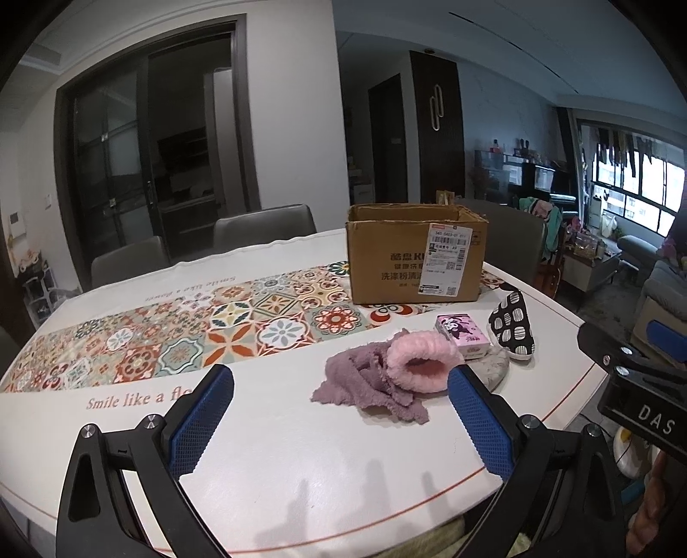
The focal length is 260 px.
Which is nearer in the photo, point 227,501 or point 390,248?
point 227,501

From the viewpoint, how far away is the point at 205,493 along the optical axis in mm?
175

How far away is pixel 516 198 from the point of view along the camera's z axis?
4.207 ft

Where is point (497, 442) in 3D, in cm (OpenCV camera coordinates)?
(4.9, 4.7, 6.2)

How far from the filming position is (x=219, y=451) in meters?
0.222

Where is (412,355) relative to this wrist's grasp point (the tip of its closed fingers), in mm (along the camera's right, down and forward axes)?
(72, 28, 120)

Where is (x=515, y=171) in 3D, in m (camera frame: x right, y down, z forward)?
(2.419, -1.681, 2.786)

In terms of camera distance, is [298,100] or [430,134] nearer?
[298,100]

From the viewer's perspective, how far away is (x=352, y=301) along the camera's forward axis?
0.484 meters

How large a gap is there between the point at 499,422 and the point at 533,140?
462.6 cm

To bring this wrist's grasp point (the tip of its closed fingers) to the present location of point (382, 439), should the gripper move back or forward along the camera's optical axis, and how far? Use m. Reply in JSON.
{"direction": "forward", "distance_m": 0.103}

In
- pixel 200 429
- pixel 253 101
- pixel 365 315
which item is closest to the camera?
pixel 200 429

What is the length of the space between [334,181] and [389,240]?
1383 millimetres

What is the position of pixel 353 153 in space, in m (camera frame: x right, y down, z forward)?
(0.220, -2.286, 3.936)

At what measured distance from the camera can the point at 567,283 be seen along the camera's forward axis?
61.61 inches

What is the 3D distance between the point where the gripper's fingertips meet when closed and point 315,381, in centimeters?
20.2

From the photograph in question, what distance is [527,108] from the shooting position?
8.155ft

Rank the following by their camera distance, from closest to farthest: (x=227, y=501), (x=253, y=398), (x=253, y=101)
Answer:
(x=227, y=501)
(x=253, y=398)
(x=253, y=101)

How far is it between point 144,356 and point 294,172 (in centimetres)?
144.7

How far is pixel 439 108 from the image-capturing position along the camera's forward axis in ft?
7.256

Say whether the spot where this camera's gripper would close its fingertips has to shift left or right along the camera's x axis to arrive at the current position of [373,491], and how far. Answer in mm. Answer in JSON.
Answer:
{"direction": "right", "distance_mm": 30}

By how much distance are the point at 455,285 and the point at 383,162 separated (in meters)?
3.457

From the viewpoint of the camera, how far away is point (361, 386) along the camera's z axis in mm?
267

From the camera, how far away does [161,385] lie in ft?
1.000

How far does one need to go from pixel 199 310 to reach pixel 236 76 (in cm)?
155.8

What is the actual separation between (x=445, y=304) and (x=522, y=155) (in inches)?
153.00

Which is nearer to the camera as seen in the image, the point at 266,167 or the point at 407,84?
the point at 266,167
